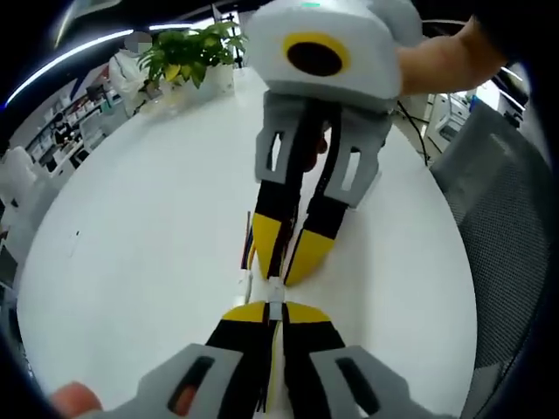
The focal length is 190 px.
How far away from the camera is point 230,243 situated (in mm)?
163

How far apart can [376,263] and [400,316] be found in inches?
2.09

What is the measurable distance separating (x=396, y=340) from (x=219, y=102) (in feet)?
2.105

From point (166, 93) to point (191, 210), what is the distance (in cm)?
55.1

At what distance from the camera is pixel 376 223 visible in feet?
0.541

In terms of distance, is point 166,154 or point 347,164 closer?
point 347,164

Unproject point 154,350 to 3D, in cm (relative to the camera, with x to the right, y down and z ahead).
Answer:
(-10.6, 11.4, 9.8)

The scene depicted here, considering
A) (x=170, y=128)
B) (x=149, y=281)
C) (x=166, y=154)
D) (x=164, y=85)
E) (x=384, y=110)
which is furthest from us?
(x=164, y=85)

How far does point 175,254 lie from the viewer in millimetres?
158

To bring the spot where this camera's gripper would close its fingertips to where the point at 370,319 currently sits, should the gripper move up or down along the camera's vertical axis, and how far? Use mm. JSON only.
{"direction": "down", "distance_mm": 27}

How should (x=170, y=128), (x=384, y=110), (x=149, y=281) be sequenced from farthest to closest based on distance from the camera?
(x=170, y=128)
(x=149, y=281)
(x=384, y=110)

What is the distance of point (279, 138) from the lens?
111 millimetres

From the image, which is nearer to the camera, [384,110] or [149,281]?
[384,110]

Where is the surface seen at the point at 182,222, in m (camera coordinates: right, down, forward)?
(-0.105, 0.006, 0.183)

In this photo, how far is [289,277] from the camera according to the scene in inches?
4.90

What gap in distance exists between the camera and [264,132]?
0.112 meters

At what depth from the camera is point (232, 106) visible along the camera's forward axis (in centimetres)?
41.6

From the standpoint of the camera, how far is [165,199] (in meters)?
0.208

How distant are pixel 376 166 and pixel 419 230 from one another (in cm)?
11.9

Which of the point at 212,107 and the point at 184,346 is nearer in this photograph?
the point at 184,346

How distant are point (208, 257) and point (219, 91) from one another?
1.904ft

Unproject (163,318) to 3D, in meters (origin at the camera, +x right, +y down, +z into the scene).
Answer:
(-0.099, 0.087, 0.118)

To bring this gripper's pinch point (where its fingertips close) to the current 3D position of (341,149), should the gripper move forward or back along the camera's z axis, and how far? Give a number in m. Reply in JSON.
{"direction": "back", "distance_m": 0.025}

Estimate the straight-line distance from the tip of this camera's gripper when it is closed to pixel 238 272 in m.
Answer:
0.037

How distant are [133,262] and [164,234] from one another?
0.171 feet

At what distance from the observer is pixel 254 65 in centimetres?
7.3

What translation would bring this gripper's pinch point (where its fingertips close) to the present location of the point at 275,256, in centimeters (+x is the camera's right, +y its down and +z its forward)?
(0.1, -2.3, 0.2)
